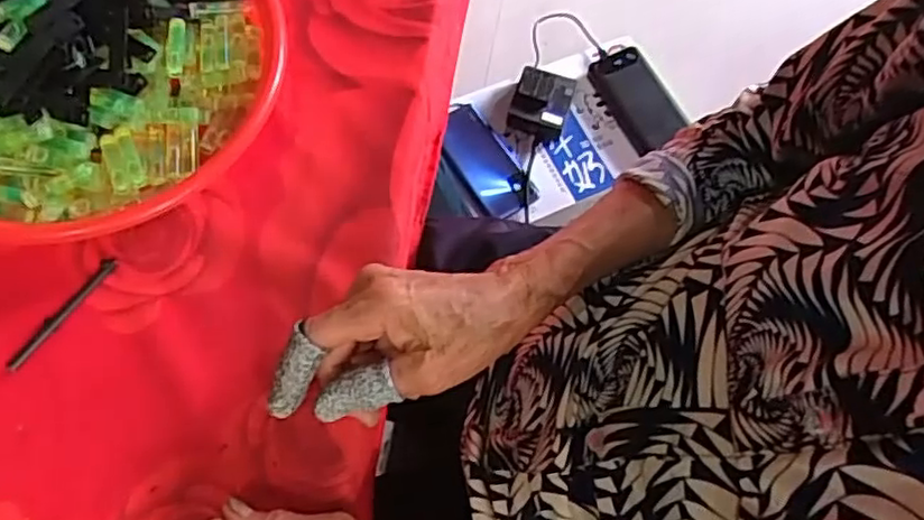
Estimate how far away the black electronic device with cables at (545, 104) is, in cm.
91.8
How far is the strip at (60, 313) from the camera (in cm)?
41.7
